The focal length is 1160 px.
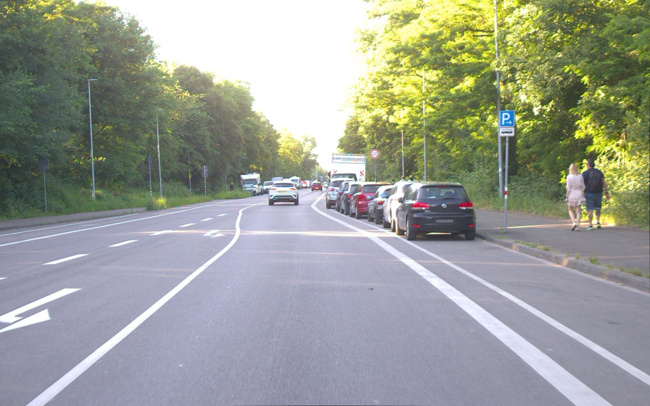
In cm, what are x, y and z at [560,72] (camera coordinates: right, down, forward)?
(756, -398, 3689)

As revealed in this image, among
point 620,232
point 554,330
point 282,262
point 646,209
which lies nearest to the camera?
point 554,330

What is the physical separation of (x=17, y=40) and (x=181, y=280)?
128 ft

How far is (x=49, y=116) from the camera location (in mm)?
58340

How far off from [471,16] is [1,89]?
21991mm

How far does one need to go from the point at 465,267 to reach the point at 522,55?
79.8 ft

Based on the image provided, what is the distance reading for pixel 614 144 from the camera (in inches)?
1436

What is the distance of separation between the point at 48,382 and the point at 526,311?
21.4ft

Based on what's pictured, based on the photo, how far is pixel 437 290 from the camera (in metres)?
16.1

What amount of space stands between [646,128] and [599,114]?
603 cm

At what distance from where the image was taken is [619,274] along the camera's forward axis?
17.9 metres

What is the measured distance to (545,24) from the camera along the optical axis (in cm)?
3790

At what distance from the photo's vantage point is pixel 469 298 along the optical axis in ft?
49.0

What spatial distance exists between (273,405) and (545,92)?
3103cm

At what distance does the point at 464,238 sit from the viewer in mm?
29523

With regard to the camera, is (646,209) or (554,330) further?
(646,209)

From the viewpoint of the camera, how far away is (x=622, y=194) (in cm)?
3224

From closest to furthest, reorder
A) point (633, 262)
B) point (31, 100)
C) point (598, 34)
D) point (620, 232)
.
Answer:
1. point (633, 262)
2. point (620, 232)
3. point (598, 34)
4. point (31, 100)

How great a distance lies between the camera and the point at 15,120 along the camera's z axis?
1984 inches

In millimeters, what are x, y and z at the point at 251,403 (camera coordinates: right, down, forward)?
(-489, 1383, 7880)

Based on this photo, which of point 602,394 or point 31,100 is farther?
point 31,100

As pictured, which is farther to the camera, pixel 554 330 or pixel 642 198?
pixel 642 198

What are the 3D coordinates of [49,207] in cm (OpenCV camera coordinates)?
(-1473, 46, 6263)
